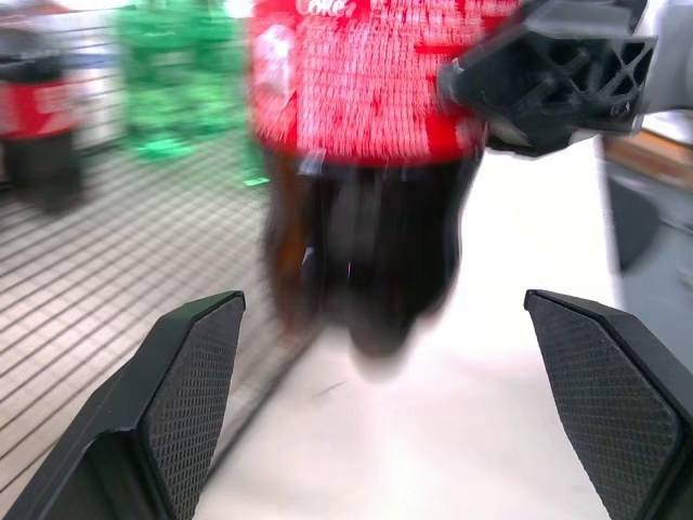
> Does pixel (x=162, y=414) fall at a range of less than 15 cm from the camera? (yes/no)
yes
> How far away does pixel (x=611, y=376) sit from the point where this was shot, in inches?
2.8 in
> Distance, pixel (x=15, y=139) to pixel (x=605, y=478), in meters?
0.315 m
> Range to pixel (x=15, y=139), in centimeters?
24.7 cm
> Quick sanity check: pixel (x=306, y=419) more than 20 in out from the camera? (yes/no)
no
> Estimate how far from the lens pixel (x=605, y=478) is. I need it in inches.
2.9 in
